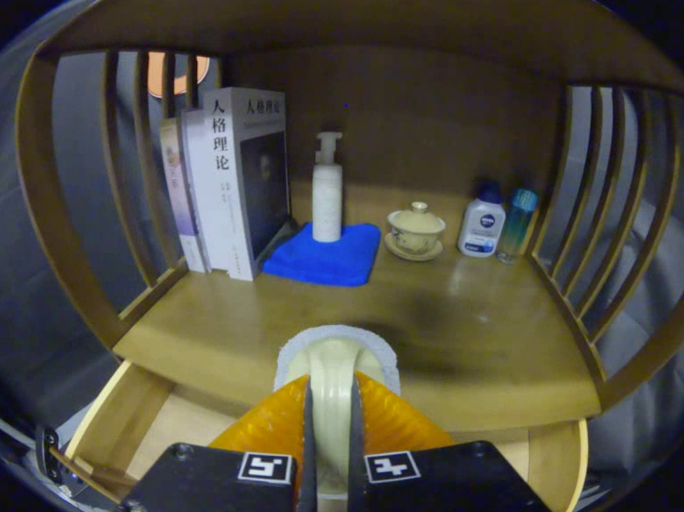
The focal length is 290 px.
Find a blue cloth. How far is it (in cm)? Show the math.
Pixel: (322, 263)
Edge pixels: (272, 253), (375, 255)
Size in pixels = √((375 − 272)² + (255 − 253)²) = 103 px
Actual size ≈ 13.4 cm
Distance from the camera = focal length × actual size ÷ size in pixels = 290 × 13.4 ÷ 103 = 37.7 cm
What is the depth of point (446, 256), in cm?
41.5
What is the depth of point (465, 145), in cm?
35.2
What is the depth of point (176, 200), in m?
0.308
